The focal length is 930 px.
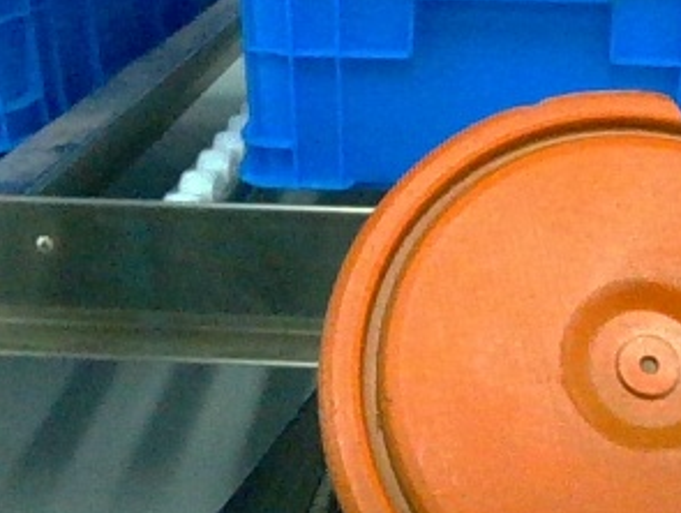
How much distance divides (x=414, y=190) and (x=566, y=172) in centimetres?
1.1

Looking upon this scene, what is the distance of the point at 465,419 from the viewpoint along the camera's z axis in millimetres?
66

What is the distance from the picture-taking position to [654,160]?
6.6 cm

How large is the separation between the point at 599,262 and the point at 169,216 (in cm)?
45.1

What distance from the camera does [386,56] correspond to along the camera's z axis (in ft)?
1.633

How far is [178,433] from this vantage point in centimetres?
87.8

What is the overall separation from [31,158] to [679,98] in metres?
0.371

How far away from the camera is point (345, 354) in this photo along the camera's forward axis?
0.068 metres

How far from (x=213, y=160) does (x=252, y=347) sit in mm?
142

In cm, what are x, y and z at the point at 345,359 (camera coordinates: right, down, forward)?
(0.0, 0.7, 6.8)

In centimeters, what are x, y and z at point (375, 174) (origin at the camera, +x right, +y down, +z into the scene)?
(2.1, -4.8, 54.0)

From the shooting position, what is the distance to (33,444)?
87.8 centimetres

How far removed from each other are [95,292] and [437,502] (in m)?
0.490

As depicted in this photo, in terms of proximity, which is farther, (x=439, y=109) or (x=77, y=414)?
(x=77, y=414)

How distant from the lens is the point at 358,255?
0.229ft

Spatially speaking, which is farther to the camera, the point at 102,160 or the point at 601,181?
the point at 102,160

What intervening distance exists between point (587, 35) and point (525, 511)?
1.487 feet

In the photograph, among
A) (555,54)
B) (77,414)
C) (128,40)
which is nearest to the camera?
(555,54)

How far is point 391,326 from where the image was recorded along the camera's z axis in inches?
2.67

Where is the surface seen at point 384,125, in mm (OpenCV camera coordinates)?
(25, -74, 523)

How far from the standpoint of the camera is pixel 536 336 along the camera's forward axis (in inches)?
2.57

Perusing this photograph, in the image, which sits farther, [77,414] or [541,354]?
[77,414]

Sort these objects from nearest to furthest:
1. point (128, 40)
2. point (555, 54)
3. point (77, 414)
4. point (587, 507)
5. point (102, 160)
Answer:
point (587, 507), point (555, 54), point (102, 160), point (128, 40), point (77, 414)
